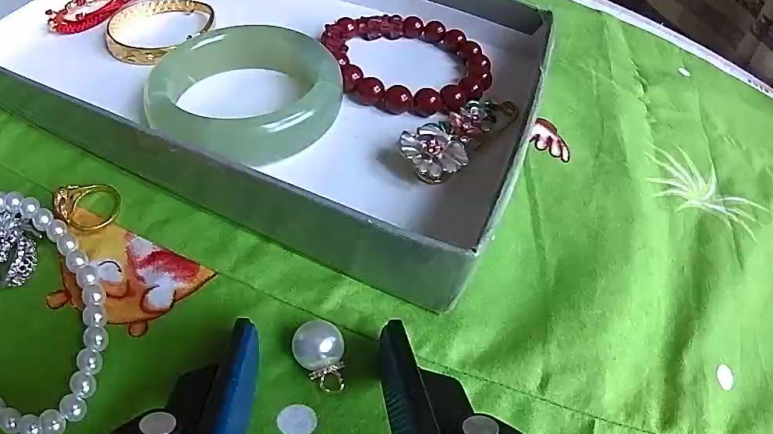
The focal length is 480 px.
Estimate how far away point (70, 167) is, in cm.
17.3
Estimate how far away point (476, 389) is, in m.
0.121
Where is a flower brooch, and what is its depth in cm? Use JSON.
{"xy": [439, 153], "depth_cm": 16.1}
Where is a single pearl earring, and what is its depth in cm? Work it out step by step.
Location: (318, 349)
Endpoints: (292, 356), (344, 356)
Size in the image = 344 − 292 = 52 px
Real size ≈ 1.4 cm
Distance from the camera = focal length × real size ÷ size in the image = 480 × 1.4 ÷ 52 = 12.9 cm
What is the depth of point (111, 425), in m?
0.113
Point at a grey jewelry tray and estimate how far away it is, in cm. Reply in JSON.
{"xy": [396, 250], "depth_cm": 12.3}
